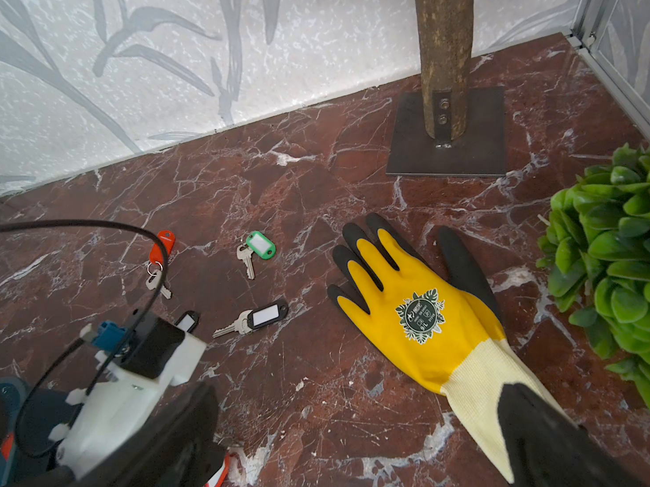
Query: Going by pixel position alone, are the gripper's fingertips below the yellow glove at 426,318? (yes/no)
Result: yes
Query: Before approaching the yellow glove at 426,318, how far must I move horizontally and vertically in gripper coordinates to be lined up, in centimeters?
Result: 6.2 cm to the right, 10.4 cm down
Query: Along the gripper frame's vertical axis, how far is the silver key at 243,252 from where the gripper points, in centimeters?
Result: 11.7 cm down
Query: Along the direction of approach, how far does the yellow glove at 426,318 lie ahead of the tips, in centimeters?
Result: 14.4 cm
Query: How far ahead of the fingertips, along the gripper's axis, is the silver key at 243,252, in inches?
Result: 10.6 in
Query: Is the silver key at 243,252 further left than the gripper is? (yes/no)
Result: yes
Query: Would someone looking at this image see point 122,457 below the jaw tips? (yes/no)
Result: yes
